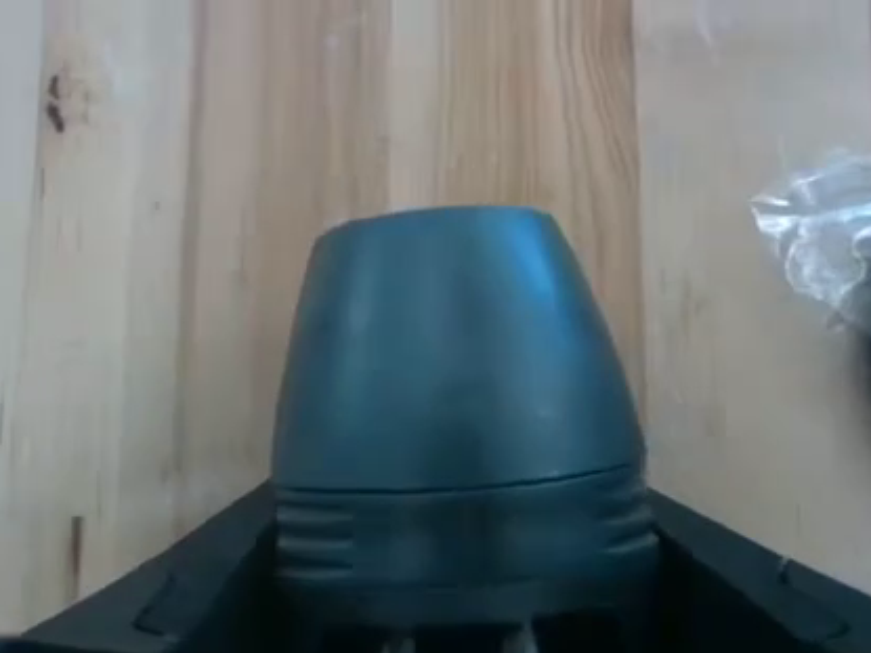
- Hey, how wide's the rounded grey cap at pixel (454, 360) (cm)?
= 4.0
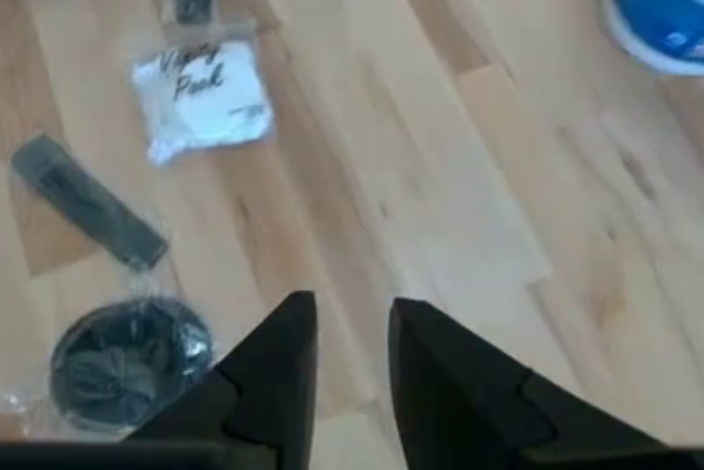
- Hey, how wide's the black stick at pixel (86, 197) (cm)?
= 3.1
